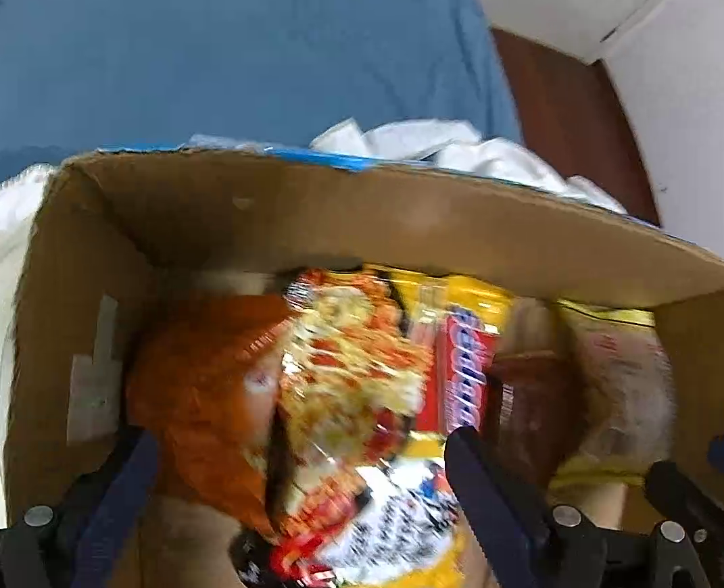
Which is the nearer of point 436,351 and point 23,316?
point 23,316

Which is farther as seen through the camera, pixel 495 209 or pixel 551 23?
pixel 551 23

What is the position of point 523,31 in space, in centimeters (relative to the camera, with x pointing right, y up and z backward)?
(73.3, 111.3, -142.9)

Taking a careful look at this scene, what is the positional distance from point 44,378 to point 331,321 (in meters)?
0.111

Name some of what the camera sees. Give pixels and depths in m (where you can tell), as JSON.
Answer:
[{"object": "blue sheet", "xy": [196, 32]}, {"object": "brown packet", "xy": [534, 398], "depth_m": 0.209}, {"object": "open cardboard box", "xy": [81, 276], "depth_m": 0.112}, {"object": "orange packet", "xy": [209, 391], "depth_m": 0.138}]

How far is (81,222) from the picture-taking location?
4.27 inches

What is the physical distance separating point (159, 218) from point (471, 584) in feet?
0.846

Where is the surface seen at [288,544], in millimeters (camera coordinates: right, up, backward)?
(-28, -104, -149)

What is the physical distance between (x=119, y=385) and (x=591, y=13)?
1.948m

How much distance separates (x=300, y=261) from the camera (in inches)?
7.01

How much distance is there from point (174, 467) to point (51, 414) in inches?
2.24

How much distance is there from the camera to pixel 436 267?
183 millimetres

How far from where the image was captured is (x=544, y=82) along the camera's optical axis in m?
1.395

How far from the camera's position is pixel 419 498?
159 millimetres

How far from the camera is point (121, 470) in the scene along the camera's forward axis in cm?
7.4

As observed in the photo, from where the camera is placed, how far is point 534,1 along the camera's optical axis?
124.6cm

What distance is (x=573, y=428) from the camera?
21.1 cm

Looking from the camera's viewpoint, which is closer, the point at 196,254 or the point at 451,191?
the point at 451,191
